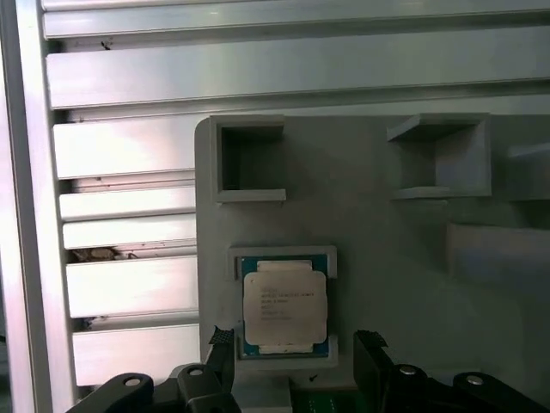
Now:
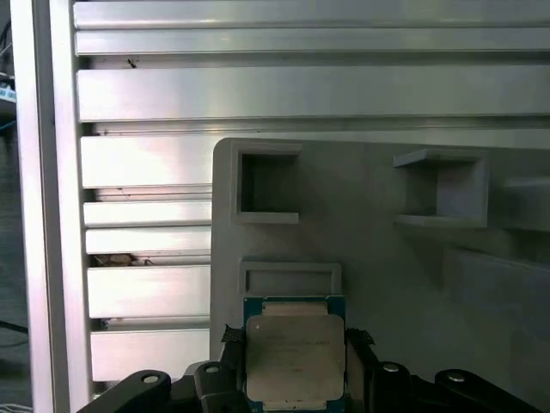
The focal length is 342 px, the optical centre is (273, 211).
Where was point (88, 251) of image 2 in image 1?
[66, 246]
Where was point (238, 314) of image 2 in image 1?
[228, 306]
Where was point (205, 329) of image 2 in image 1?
[195, 324]
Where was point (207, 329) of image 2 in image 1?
[197, 325]
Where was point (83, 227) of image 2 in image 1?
[60, 221]
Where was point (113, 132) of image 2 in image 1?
[90, 120]
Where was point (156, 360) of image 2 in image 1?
[145, 360]
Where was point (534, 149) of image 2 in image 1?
[536, 115]
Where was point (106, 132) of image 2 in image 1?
[81, 120]
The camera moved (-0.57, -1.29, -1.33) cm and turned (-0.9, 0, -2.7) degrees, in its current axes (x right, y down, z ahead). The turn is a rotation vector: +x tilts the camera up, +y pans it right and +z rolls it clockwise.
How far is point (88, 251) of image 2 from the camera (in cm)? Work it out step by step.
In image 1: (66, 246)
Lens distortion: small
With the camera's turn undone = (66, 246) rotated by (0.9, 0, 2.7) degrees = (65, 231)
Shift in x = 65 − 88 = -23 px
Pixels from centre = 65 − 273 = -208 px
Depth = (focal length × move right − pixels from centre × move ahead) ÷ shift = (342 × (-0.57) − (-208) × (-1.33)) ÷ (-23) = (-194.94 − 276.64) ÷ (-23) = -471.58 ÷ (-23) = 20.5 cm
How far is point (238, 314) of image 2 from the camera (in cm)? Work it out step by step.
In image 1: (228, 306)
Lens distortion: small
With the camera's turn undone = (228, 306) rotated by (0.9, 0, 2.7) degrees = (224, 298)
Shift in y = 298 − 314 = -16 px
Pixels from centre = 298 − 211 = 87 px
Depth = (focal length × move down − pixels from centre × move ahead) ÷ shift = (342 × (-1.29) − 87 × (-1.33)) ÷ (-16) = (-441.18 − (-115.71)) ÷ (-16) = -325.47 ÷ (-16) = 20.3 cm
